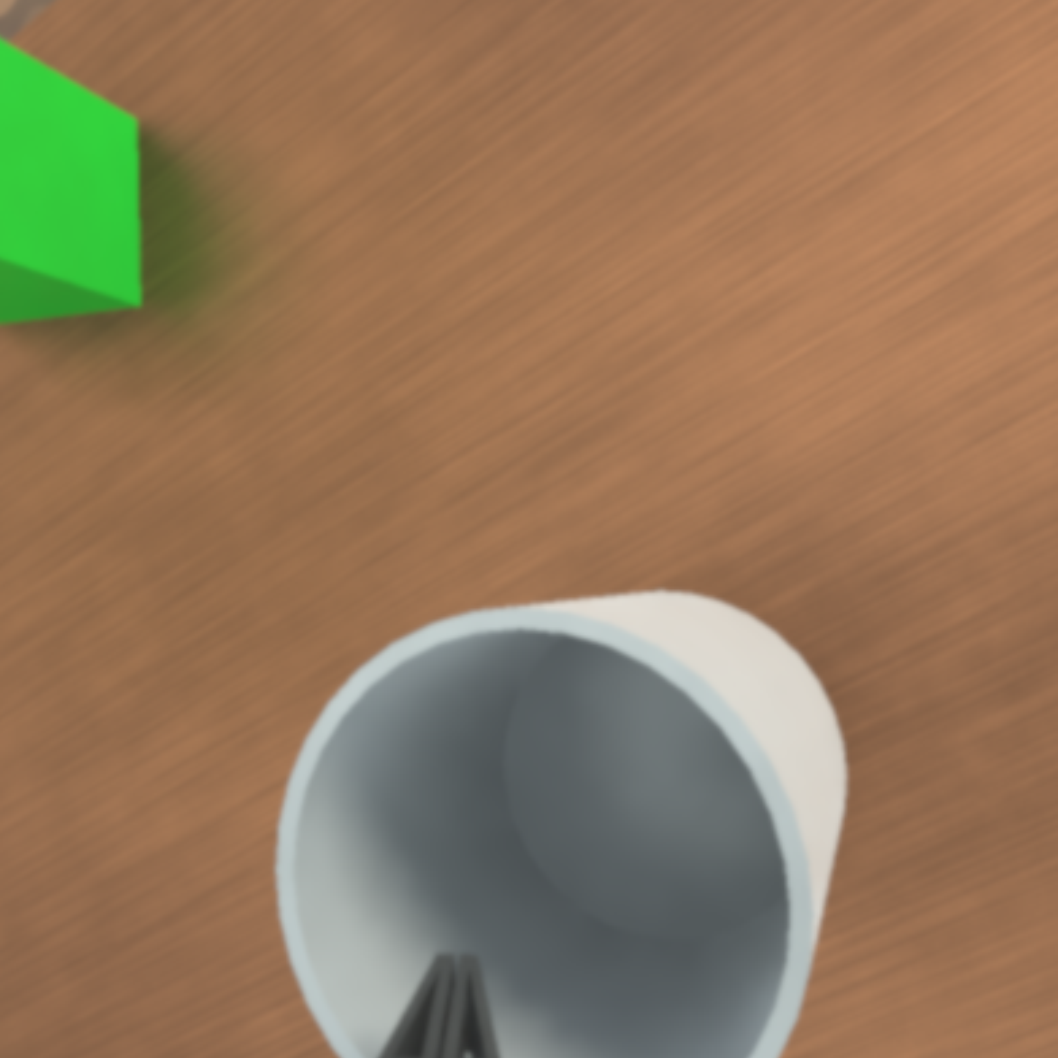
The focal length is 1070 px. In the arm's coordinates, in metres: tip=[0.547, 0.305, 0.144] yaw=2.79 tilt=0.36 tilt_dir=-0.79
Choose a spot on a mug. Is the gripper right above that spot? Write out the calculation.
Mug: at (575, 859)
Where the gripper would land: (621, 831)
Gap right in the image ≈ -0.010 m
Gap up in the image ≈ -0.007 m
Image right, in the arm's axes = (cos(yaw), sin(yaw)) = (cos(2.79), sin(2.79)) = (-0.939, 0.344)
Image up, in the arm's axes = (-sin(yaw), cos(yaw)) = (-0.344, -0.939)
Move = gap right × image right + gap up × image up = -0.010 × (-0.939, 0.344) + (-0.007) × (-0.344, -0.939) = (0.012, 0.003) m
Goal = tip + move = (0.547, 0.305) + (0.012, 0.003) = (0.559, 0.308) m
Length of the move = √(0.012² + 0.003²) = 0.012 m
Lined up (within 0.02 m)? 0.012 < 0.02, so yes
